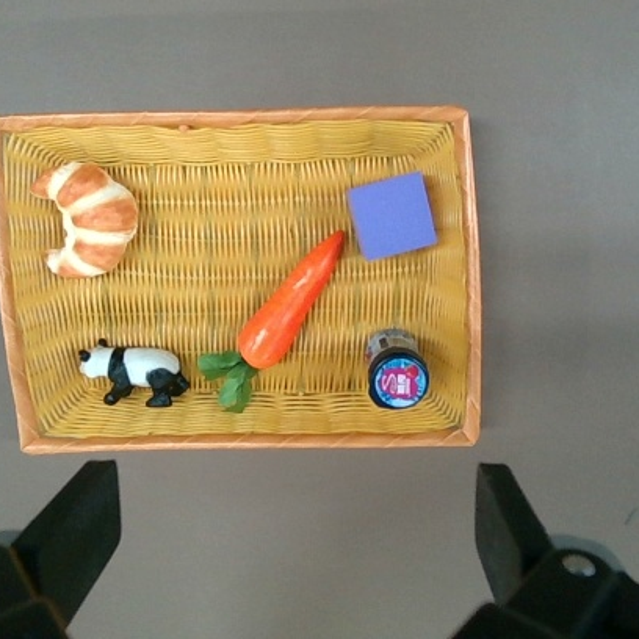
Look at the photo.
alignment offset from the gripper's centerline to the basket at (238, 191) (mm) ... 78 left, then 98 up
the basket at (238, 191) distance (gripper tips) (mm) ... 415
